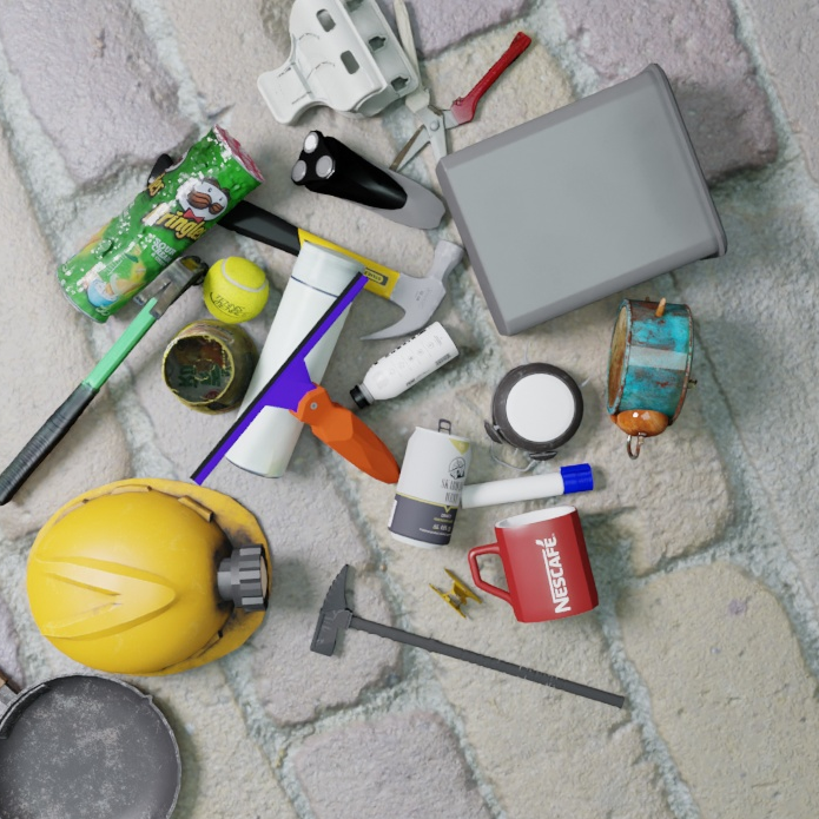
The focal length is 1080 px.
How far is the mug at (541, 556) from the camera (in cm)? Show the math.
Opposite edges: (473, 581), (587, 554)
Real size parallel to the image plane ≈ 11.7 cm
Apparent size = √((587 − 473)² + (581 − 554)²) = 117 px
Depth = focal length × real size / apparent size = 1080 × 11.7 / 117 = 108.0 cm
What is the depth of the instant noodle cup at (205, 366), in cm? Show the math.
Opposite edges: (162, 364), (256, 363)
Real size parallel to the image plane ≈ 9.2 cm
Apparent size = √((256 − 162)² + (364 − 363)²) = 94 px
Depth = focal length × real size / apparent size = 1080 × 9.2 / 94 = 105.7 cm
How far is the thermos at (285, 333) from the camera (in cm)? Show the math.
Opposite edges: (335, 251), (250, 472)
Real size parallel to the image plane ≈ 23.2 cm
Apparent size = √((335 − 250)² + (472 − 251)²) = 237 px
Depth = focal length × real size / apparent size = 1080 × 23.2 / 237 = 105.7 cm
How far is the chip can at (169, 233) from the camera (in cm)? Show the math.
Opposite edges: (69, 300), (241, 147)
Real size parallel to the image plane ≈ 22.5 cm
Apparent size = √((241 − 69)² + (300 − 147)²) = 230 px
Depth = focal length × real size / apparent size = 1080 × 22.5 / 230 = 105.7 cm
